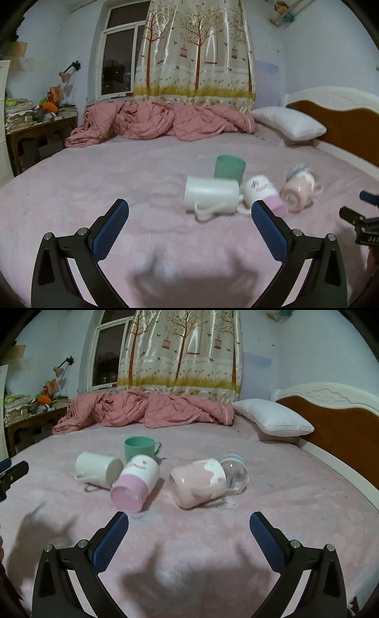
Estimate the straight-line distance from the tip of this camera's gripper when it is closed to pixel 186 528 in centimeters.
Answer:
10.6

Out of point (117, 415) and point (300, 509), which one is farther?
point (117, 415)

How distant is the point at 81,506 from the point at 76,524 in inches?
2.15

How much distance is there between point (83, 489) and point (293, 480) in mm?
613

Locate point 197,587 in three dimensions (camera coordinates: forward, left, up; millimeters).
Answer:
(129, -10, -136)

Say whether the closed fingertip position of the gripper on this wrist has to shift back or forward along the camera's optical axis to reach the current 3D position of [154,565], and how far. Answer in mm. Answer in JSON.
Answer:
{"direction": "forward", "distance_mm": 22}

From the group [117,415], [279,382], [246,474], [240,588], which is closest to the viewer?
[240,588]

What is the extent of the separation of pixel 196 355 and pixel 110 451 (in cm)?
113.8

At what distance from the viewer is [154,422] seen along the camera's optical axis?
97.3cm

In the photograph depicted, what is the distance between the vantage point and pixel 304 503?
10.74 inches

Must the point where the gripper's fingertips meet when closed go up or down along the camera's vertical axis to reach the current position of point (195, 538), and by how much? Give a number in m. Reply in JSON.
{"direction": "down", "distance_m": 0.065}

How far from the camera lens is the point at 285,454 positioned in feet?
2.06

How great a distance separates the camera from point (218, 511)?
257 millimetres

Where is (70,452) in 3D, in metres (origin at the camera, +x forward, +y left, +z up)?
(0.494, 0.543, 0.084)

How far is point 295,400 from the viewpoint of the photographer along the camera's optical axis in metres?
0.86

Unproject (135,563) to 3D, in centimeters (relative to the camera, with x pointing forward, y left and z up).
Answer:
(15.1, 7.0, -12.0)

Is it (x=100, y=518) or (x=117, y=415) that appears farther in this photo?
(x=117, y=415)

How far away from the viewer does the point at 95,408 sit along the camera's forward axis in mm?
946

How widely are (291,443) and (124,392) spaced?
1328 mm

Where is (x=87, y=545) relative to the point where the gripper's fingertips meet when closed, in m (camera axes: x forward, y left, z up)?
(-0.069, 0.060, -0.007)

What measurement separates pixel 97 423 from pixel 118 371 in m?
0.58

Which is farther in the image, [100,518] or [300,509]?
[300,509]

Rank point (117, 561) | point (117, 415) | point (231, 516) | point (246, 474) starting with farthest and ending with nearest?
point (117, 415) → point (246, 474) → point (231, 516) → point (117, 561)

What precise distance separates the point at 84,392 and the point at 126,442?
1.68 m

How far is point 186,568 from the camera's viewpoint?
6.01 inches

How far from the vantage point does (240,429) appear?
3.398 ft

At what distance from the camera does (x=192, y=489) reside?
247 millimetres
